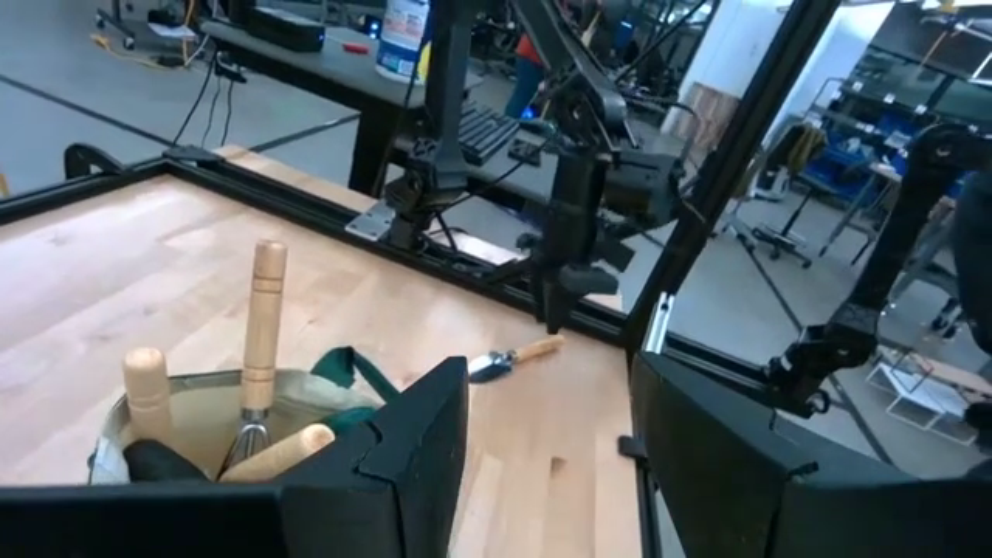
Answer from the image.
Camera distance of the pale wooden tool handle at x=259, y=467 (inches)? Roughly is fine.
8 in.
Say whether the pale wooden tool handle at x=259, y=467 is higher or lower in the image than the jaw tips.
Lower.
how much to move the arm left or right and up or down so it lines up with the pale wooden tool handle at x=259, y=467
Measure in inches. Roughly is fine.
Left: 5 in / down: 4 in.
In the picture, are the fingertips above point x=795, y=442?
Yes.
